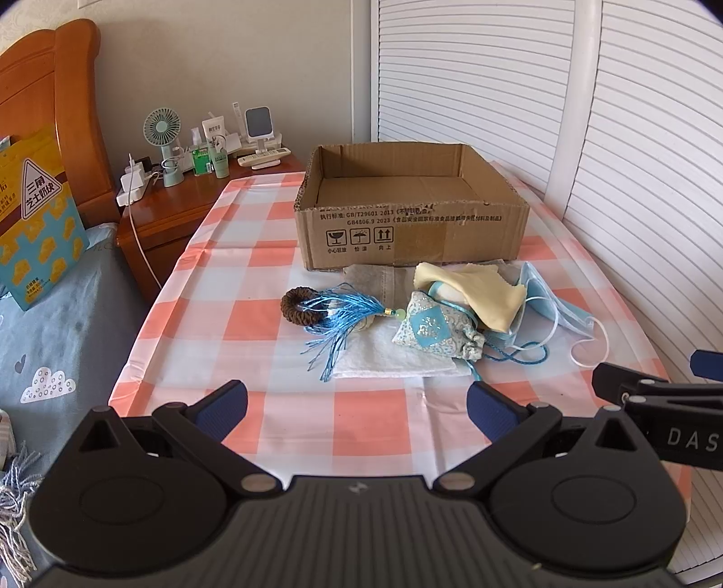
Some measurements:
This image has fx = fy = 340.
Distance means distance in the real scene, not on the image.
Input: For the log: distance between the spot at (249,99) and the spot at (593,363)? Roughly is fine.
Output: 1079 mm.
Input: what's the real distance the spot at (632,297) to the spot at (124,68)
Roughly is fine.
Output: 1309 mm.
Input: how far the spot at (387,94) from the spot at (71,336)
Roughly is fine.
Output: 1050 mm.
